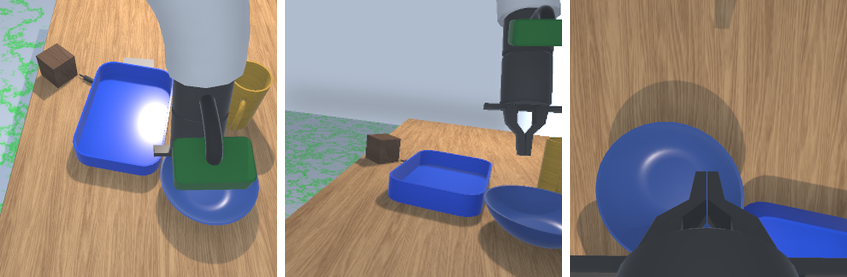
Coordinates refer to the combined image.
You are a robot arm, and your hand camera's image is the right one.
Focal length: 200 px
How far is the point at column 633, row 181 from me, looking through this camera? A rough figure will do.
Somewhere near 10 in.
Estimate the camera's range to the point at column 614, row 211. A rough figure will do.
I'd estimate 9 in.
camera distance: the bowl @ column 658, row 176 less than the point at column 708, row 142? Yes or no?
no
